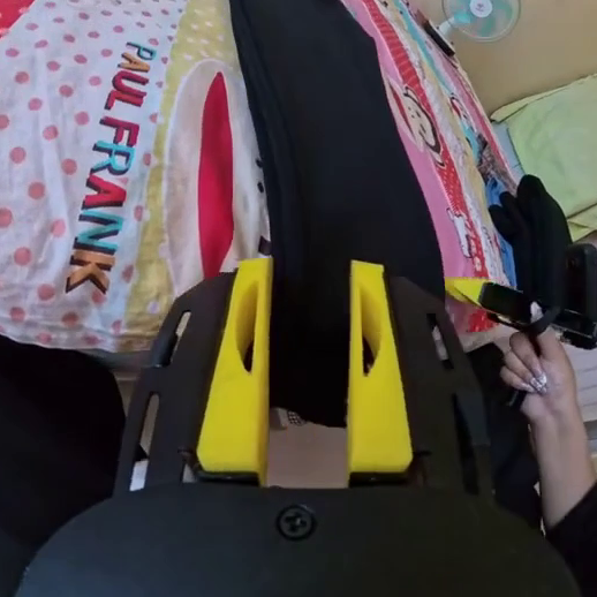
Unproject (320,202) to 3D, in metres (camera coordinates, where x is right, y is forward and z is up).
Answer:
(0.021, 0.305, 0.092)

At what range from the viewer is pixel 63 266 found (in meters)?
0.170

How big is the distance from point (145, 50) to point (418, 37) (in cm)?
146.0

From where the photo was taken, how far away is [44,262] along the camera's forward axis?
16.2 centimetres

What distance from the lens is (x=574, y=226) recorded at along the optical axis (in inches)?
76.32

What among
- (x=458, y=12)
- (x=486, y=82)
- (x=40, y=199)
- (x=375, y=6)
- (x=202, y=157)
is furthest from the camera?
(x=486, y=82)

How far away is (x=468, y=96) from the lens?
4.098 ft

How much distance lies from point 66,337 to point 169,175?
0.135m

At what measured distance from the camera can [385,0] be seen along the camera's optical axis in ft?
3.190

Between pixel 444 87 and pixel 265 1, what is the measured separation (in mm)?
947

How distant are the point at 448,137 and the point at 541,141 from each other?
2.083m

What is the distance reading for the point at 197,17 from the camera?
0.888ft

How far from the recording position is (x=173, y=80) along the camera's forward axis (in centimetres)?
22.7

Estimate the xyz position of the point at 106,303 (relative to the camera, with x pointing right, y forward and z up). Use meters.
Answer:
(-0.127, 0.195, -0.005)

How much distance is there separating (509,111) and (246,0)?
2.830m

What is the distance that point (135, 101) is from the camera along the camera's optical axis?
20.0 centimetres

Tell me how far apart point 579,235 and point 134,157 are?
2920 mm

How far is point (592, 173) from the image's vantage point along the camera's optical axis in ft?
5.502

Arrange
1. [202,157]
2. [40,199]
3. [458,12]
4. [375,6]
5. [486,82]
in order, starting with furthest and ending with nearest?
[486,82] > [458,12] > [375,6] > [202,157] > [40,199]

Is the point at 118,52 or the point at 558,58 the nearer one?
the point at 118,52

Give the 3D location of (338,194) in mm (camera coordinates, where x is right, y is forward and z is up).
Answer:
(41, 321, 106)

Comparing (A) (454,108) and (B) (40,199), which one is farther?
(A) (454,108)

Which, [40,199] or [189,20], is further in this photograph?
[189,20]
